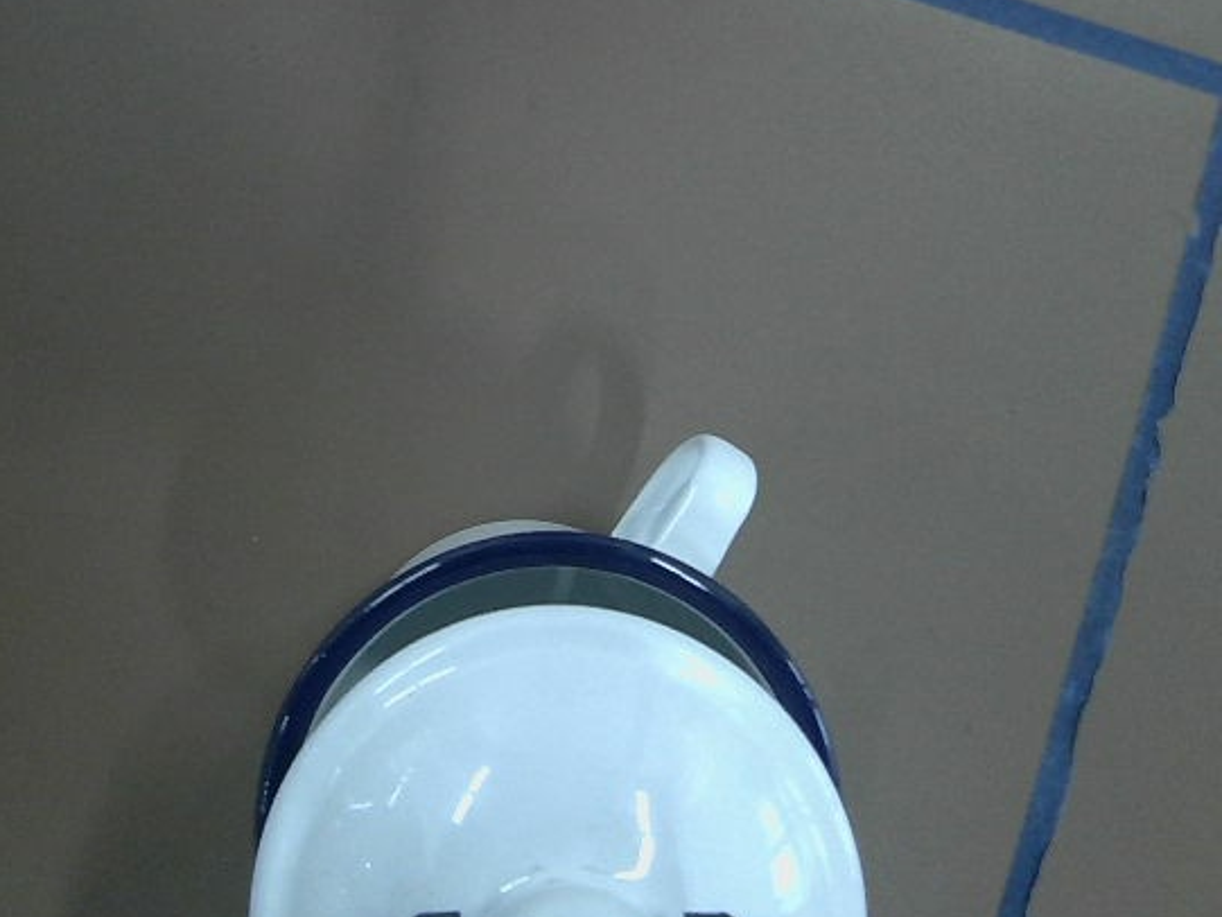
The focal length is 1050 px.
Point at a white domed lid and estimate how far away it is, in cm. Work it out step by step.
Pixel: (552, 771)
Endpoints: (287, 775), (827, 775)
Apparent size = 827 - 287 = 540 px
Physical size ≈ 8.5 cm
Depth = focal length * physical size / apparent size = 1050 * 8.5 / 540 = 16.5 cm
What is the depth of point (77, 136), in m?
0.29
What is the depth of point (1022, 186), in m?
0.30
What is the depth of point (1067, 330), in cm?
30.3
